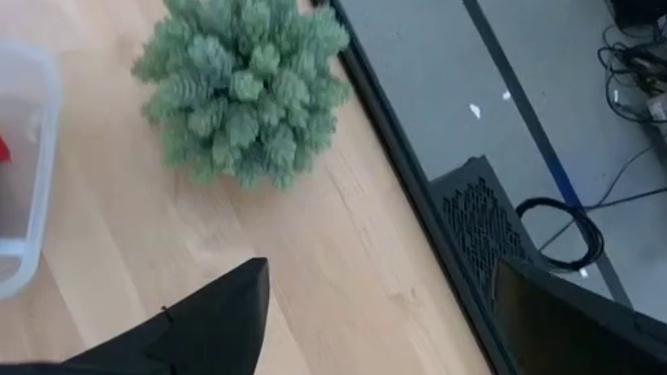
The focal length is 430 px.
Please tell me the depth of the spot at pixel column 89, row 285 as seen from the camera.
0.32 m.
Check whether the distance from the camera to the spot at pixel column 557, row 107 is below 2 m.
yes
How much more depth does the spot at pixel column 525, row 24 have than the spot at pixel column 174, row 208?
It's 1.43 m farther away.
